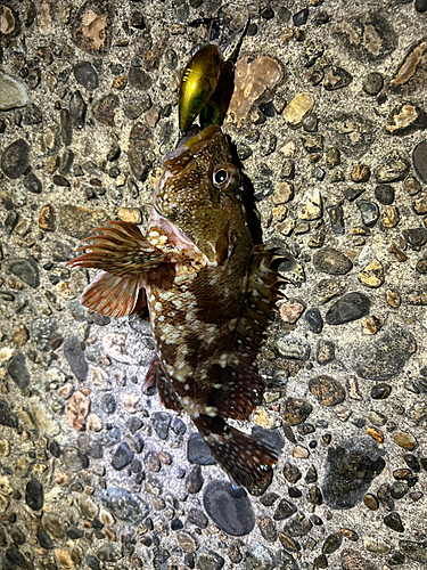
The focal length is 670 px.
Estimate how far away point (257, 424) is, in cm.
39.3
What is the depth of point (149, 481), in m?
0.431
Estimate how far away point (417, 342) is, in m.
0.349
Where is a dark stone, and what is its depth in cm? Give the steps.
Location: (351, 472)
Edges: (330, 506), (369, 440)
Size in pixels = √((369 - 330)² + (506 - 440)²) = 77 px
Real size ≈ 4.2 cm
Depth = focal length · real size / size in pixels = 670 · 4.2 / 77 = 36.5 cm
